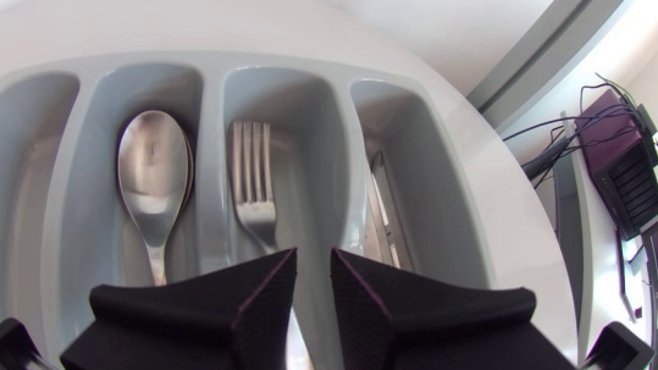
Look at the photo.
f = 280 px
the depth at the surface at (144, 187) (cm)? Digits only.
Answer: 11.4
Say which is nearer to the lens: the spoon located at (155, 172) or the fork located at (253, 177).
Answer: spoon
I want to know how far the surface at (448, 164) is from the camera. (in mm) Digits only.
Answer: 150
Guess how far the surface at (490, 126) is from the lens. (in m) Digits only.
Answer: 0.310
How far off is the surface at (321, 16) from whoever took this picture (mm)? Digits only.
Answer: 288
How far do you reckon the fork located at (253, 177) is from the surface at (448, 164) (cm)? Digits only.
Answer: 11.0
